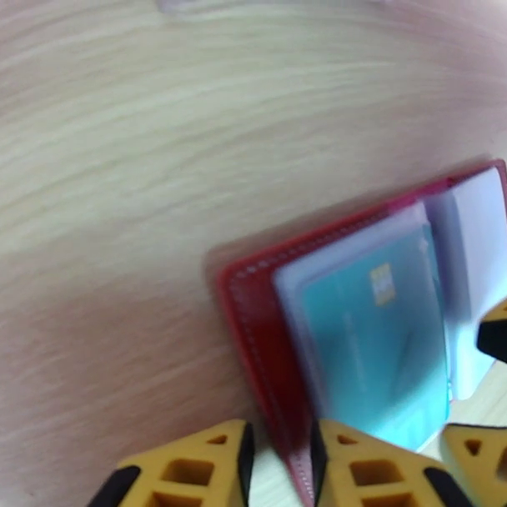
Comparing the teal credit card with the wallet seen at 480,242, the object farther away from the gripper's fingertips is the wallet.
Going from the teal credit card seen at 373,326 to the card holder seen at 247,289 in camera left/right, up/down and forward/back terms: 1.4 in left, 0.5 in up and 0.5 in back.
